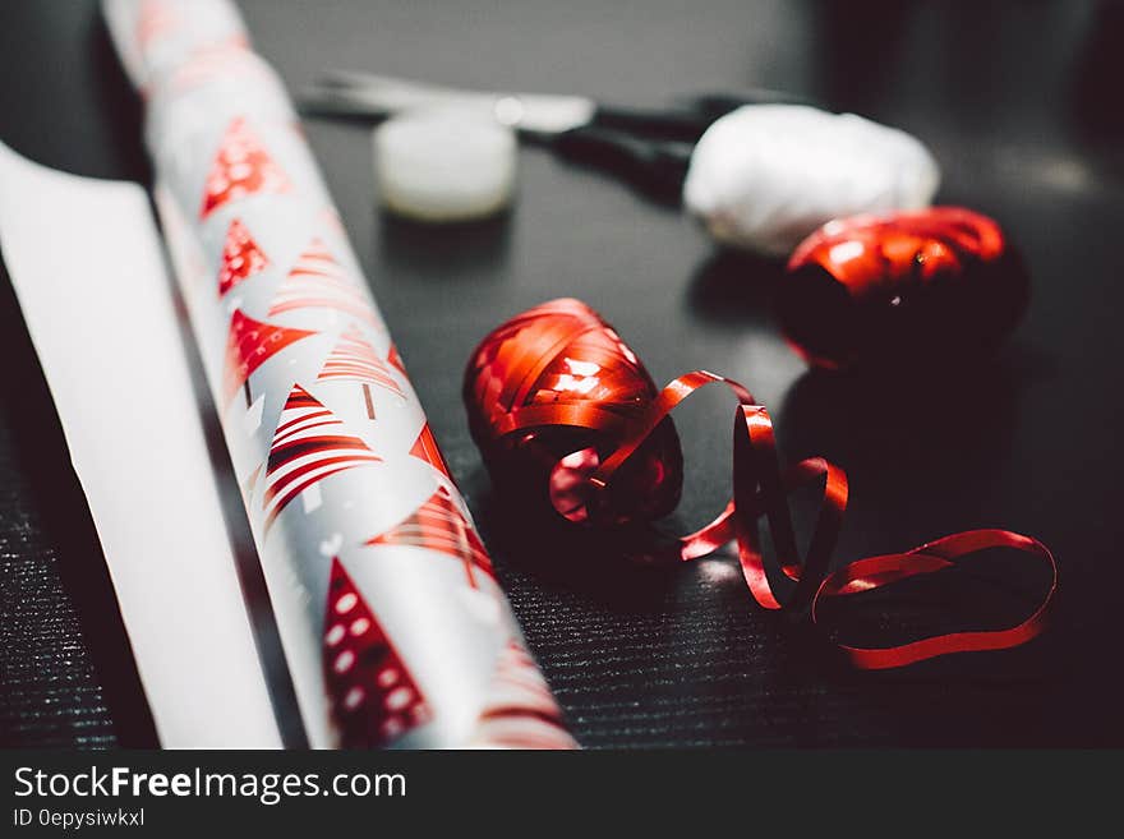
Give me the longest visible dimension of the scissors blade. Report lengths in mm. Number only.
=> 86
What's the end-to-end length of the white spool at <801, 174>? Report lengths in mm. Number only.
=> 64
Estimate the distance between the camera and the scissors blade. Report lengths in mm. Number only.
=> 532
